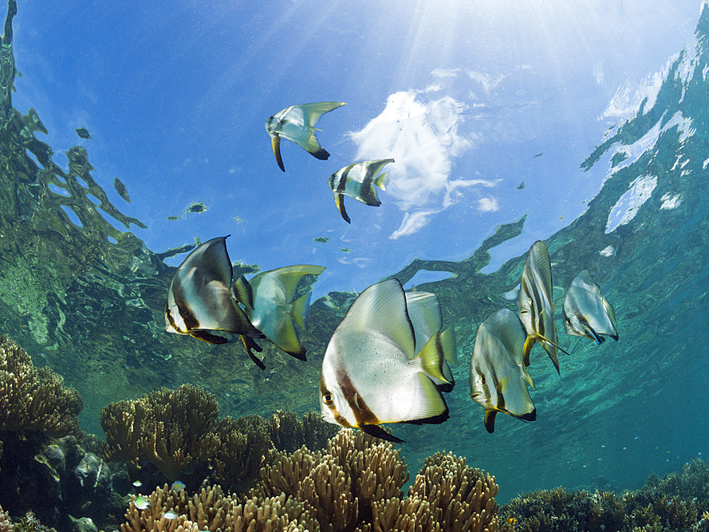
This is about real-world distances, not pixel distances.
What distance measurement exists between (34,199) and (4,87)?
3.59 metres

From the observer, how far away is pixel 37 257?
578 inches

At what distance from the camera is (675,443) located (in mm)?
65994

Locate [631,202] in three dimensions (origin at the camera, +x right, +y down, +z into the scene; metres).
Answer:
(9.56, -2.18, 13.12)

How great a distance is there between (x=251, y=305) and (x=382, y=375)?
959 millimetres

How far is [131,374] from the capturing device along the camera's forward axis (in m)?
21.2

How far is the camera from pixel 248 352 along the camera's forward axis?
6.77 ft

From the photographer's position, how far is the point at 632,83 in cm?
1054

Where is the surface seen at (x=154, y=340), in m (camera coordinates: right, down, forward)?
(-8.83, 3.31, 17.54)

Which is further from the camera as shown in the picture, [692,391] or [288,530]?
[692,391]

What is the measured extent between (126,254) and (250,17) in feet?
28.1

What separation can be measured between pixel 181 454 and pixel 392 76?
29.8 ft

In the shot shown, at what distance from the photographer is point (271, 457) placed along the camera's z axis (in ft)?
16.9

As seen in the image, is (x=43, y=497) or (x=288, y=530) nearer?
(x=288, y=530)

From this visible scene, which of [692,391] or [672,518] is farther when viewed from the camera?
[692,391]

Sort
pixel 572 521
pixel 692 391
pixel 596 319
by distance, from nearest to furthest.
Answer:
pixel 596 319, pixel 572 521, pixel 692 391

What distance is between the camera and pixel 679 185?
44.4 ft

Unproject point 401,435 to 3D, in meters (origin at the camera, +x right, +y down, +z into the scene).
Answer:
(3.32, 11.79, 27.08)

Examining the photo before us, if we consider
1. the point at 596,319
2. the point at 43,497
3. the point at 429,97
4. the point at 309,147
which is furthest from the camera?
the point at 429,97

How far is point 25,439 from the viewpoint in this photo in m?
5.69

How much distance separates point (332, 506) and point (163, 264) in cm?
1182

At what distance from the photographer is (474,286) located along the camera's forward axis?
576 inches

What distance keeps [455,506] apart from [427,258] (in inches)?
411
